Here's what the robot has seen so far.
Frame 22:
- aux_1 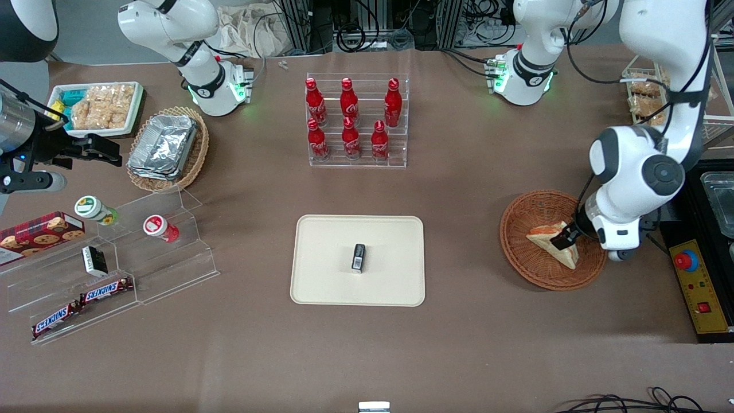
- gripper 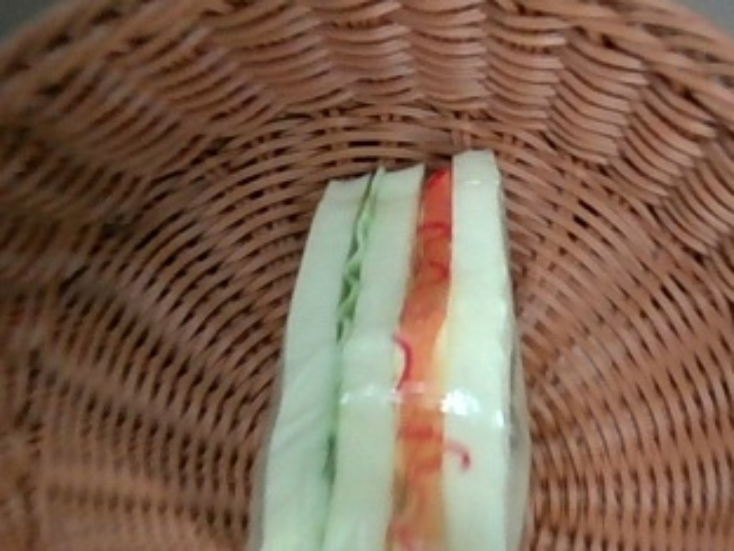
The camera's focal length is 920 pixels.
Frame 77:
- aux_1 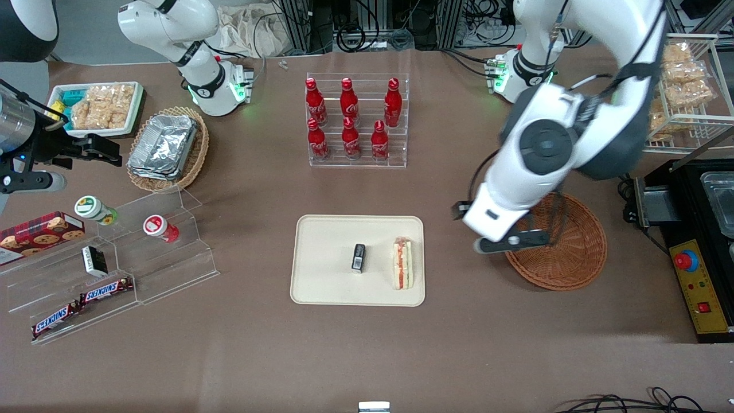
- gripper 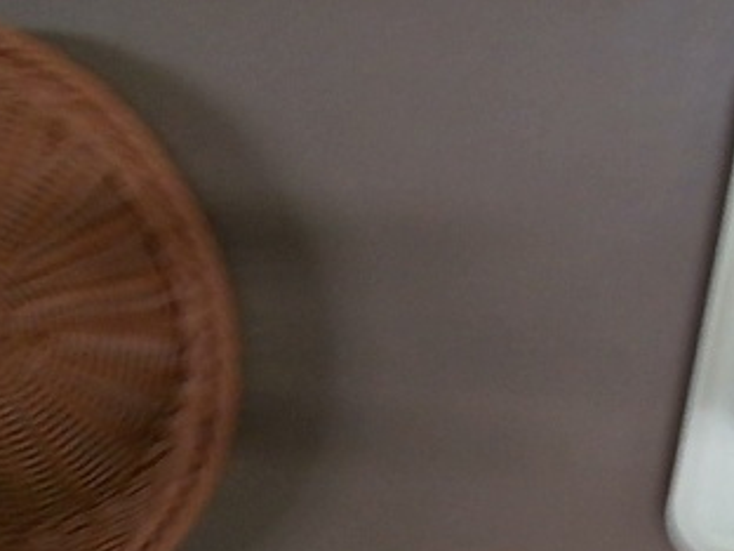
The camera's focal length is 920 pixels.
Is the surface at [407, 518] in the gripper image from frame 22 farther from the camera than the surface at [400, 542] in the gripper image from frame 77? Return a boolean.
False
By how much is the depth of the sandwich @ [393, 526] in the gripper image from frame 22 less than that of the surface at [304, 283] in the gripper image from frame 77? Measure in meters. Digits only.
0.288
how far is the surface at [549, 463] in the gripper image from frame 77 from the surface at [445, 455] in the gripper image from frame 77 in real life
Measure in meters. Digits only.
0.053
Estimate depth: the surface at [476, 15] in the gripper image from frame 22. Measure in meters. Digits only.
0.224
